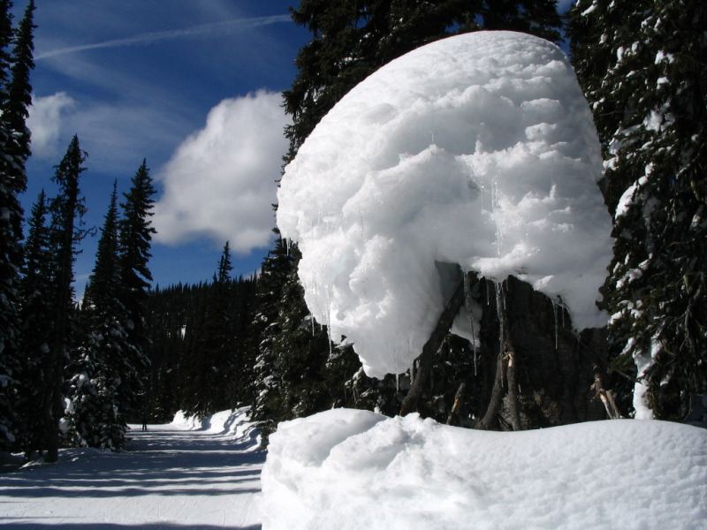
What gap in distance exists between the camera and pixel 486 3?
7.77m

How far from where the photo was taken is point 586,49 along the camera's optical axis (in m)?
8.94

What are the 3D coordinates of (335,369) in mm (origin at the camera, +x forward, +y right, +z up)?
(8555, -304, -1756)

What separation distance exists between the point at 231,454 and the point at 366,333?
20653 millimetres

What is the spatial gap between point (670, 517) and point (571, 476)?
252mm

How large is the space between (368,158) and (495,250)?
0.61 m

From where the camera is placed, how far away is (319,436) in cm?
175

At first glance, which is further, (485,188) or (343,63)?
(343,63)

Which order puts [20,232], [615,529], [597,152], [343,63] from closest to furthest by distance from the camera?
[615,529], [597,152], [343,63], [20,232]

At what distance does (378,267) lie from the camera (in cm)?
202

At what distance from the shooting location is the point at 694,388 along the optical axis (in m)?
6.61

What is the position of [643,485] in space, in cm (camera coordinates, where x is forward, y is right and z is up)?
(138, 78, -60)

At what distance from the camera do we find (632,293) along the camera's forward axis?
7000 millimetres

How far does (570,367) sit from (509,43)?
1534 millimetres

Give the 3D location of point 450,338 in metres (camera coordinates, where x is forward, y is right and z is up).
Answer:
(6.10, 1.16, -0.88)

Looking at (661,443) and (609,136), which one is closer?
(661,443)

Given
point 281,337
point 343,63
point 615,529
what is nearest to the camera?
point 615,529

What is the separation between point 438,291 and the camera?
2.24 meters

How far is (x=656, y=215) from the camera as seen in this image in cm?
665

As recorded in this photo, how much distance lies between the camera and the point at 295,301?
9836 millimetres

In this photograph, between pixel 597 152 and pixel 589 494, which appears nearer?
pixel 589 494

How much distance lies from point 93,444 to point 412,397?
80.4 feet

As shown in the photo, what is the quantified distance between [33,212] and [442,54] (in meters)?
27.8
